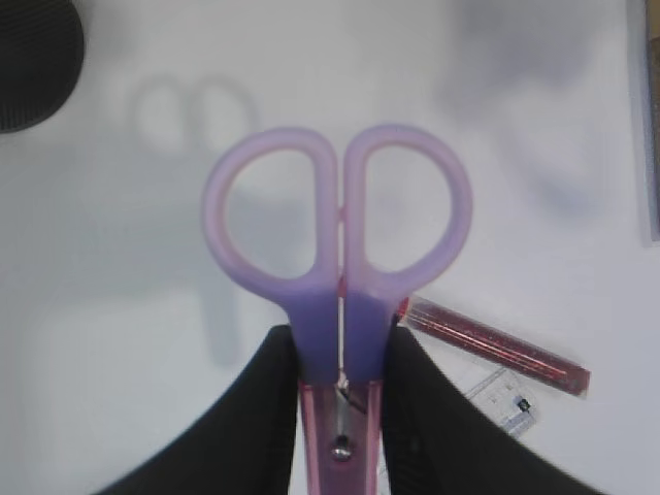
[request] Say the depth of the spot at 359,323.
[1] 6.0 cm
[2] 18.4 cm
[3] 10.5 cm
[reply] 3
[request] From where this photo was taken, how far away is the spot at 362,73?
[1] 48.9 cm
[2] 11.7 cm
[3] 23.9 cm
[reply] 3
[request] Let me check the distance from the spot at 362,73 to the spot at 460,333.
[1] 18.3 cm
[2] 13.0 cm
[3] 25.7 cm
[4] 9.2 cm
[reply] 2
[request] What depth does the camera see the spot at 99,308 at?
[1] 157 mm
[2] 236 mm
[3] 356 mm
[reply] 2
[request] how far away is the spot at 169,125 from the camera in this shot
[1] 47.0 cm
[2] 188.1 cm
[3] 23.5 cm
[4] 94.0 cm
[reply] 3
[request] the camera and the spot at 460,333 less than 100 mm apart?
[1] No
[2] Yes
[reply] 1
